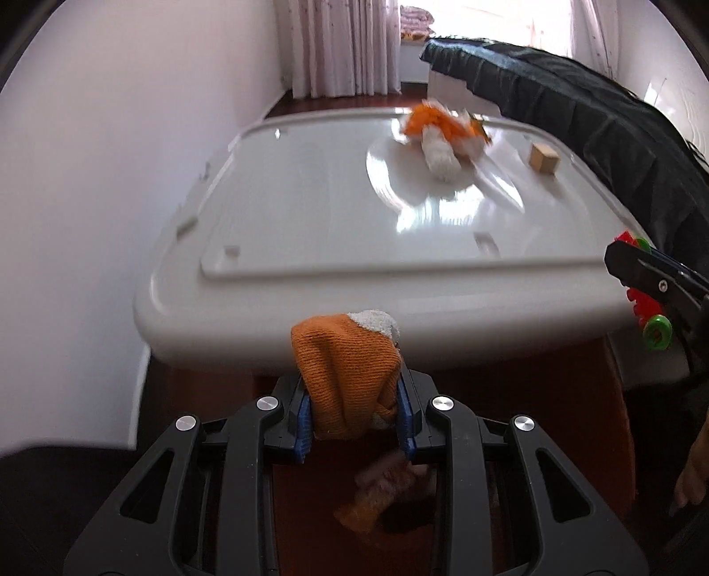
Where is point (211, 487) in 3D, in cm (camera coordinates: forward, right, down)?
(5.4, -4.1, 5.7)

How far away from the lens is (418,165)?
0.30 meters

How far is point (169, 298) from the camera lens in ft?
0.64

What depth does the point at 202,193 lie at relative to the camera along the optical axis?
11.27 inches

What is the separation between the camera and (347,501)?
0.33 metres

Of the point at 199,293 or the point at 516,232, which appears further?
the point at 516,232

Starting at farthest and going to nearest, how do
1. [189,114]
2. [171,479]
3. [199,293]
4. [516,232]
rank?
[189,114] > [516,232] > [199,293] > [171,479]

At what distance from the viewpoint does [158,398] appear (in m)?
0.43

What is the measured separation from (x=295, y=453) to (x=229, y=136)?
1116 mm

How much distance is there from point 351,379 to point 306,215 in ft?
0.64

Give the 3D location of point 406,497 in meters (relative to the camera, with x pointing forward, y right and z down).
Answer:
(0.342, 0.081, 0.340)

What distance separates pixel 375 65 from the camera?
4.806 feet

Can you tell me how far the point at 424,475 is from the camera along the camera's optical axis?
1.187 feet

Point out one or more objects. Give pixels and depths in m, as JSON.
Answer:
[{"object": "white table", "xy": [309, 212], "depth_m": 0.252}]

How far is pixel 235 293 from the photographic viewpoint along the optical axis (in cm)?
19.8

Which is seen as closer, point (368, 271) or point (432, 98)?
point (368, 271)

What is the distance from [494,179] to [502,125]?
244 mm

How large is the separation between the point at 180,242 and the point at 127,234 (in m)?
0.34
